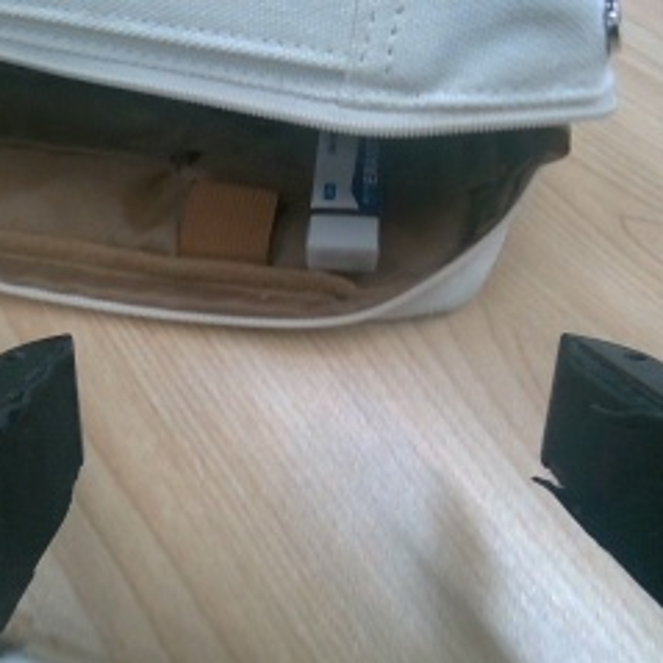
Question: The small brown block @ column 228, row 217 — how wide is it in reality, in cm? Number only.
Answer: 2.4

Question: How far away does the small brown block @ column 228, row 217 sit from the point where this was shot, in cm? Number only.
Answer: 16.6

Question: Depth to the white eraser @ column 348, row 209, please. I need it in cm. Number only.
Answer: 15.7

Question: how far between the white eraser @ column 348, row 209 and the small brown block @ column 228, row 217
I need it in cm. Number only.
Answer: 3.3

